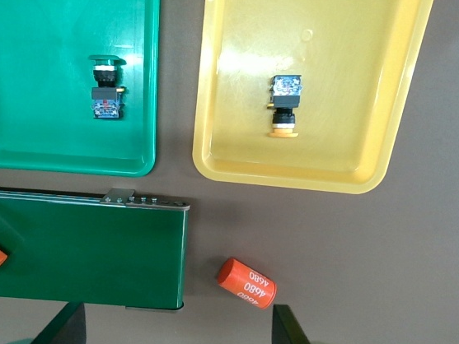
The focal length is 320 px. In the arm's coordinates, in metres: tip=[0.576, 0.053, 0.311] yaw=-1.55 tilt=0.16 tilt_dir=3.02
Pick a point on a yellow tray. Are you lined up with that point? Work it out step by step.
Yellow tray: at (352, 47)
Where the gripper would land: (197, 179)
Gap right in the image ≈ 0.203 m
Gap up in the image ≈ 0.176 m
Image right, in the arm's axes = (cos(yaw), sin(yaw)) = (cos(-1.55), sin(-1.55)) = (0.021, -1.000)
Image up, in the arm's axes = (-sin(yaw), cos(yaw)) = (1.000, 0.021)
Move = gap right × image right + gap up × image up = 0.203 × (0.021, -1.000) + 0.176 × (1.000, 0.021) = (0.180, -0.199) m
New position = tip + move = (0.576, 0.053) + (0.180, -0.199) = (0.756, -0.146) m
Length of the move = √(0.180² + (-0.199)²) = 0.268 m
Lined up (within 0.02 m)? 0.268 ≥ 0.02, so no
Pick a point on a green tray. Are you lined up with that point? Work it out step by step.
Green tray: at (25, 47)
Where the gripper would land: (197, 179)
Gap right in the image ≈ -0.223 m
Gap up in the image ≈ 0.183 m
Image right, in the arm's axes = (cos(yaw), sin(yaw)) = (cos(-1.55), sin(-1.55)) = (0.021, -1.000)
Image up, in the arm's axes = (-sin(yaw), cos(yaw)) = (1.000, 0.021)
Move = gap right × image right + gap up × image up = -0.223 × (0.021, -1.000) + 0.183 × (1.000, 0.021) = (0.178, 0.227) m
New position = tip + move = (0.576, 0.053) + (0.178, 0.227) = (0.754, 0.280) m
Length of the move = √(0.178² + 0.227²) = 0.288 m
Lined up (within 0.02 m)? 0.288 ≥ 0.02, so no
